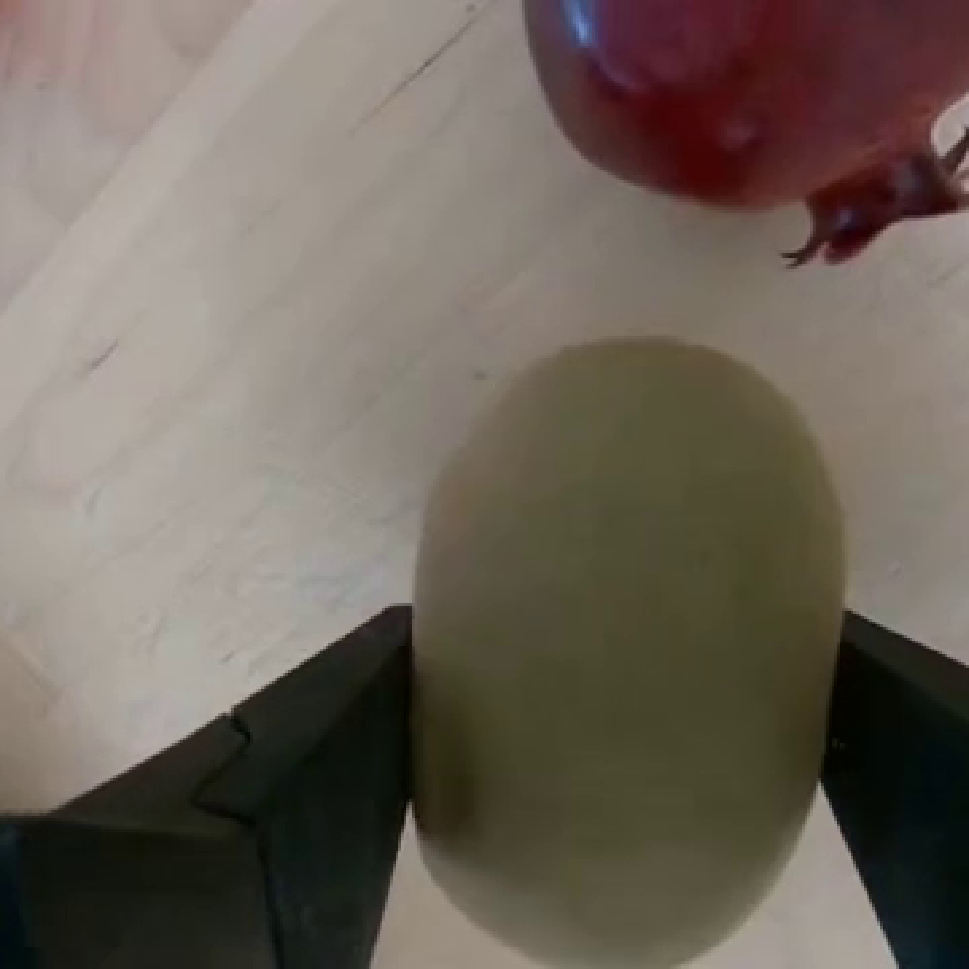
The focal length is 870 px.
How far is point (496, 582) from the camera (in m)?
0.08
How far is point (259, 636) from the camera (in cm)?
13.8
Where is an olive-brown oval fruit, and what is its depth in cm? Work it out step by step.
Pixel: (625, 633)
Edge pixels: (415, 652), (835, 652)
Size in the image = 835 − 415 = 420 px
Real size ≈ 4.2 cm
Depth = focal length × real size / size in the image = 870 × 4.2 / 420 = 8.7 cm
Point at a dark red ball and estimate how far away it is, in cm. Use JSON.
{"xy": [773, 95], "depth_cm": 7.1}
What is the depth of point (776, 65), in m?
0.07
